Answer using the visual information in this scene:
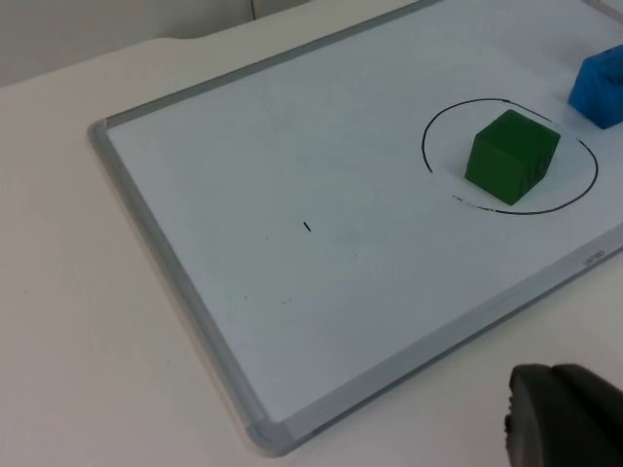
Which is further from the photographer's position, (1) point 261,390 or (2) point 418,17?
(2) point 418,17

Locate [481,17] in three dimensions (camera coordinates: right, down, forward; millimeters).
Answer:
(192, -263, 700)

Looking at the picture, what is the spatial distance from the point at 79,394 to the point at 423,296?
10.15 inches

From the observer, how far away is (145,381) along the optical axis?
42.2cm

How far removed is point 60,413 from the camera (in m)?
0.410

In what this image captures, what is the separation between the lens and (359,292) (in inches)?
18.15

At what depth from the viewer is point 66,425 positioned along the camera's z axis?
15.89 inches

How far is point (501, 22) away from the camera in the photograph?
69.2 cm

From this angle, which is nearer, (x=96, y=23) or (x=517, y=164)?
(x=517, y=164)

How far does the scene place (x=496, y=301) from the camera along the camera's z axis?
0.452 m

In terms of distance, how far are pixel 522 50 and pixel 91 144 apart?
1.521ft

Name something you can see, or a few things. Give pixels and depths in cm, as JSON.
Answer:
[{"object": "green cube", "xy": [511, 157], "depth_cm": 48.2}, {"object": "black drawn circle", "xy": [516, 212], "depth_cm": 50.6}, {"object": "blue cube", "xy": [599, 87], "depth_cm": 55.6}]

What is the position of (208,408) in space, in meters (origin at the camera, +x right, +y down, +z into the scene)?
(-0.073, 0.111, 0.407)

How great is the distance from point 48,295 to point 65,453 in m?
0.135

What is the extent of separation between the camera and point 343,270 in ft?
1.559

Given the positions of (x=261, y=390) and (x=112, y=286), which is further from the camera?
(x=112, y=286)

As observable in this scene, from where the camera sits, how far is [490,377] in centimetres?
41.3

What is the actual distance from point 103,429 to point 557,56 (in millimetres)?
570
